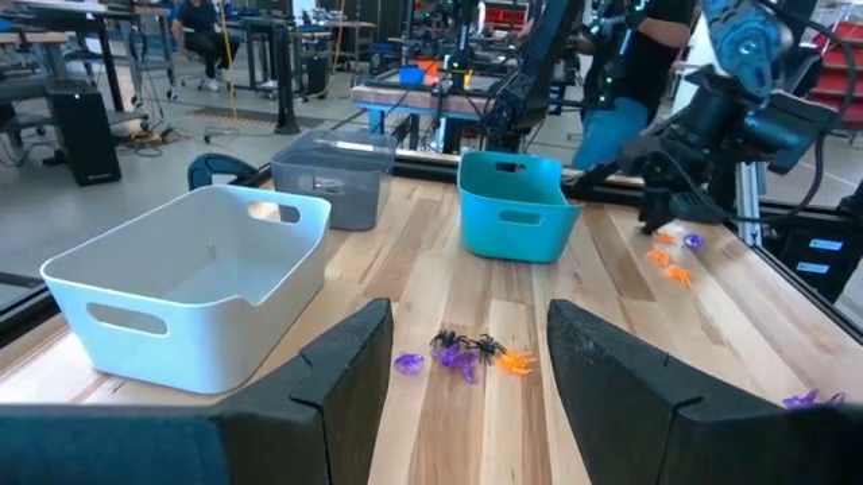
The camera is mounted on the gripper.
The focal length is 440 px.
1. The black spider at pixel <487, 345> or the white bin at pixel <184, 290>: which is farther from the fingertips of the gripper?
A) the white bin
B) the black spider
A
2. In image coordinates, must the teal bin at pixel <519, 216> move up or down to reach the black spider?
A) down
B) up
A
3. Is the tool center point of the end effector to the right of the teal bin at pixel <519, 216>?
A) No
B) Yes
A
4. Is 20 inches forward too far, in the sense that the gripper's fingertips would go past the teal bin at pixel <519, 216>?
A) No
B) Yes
B
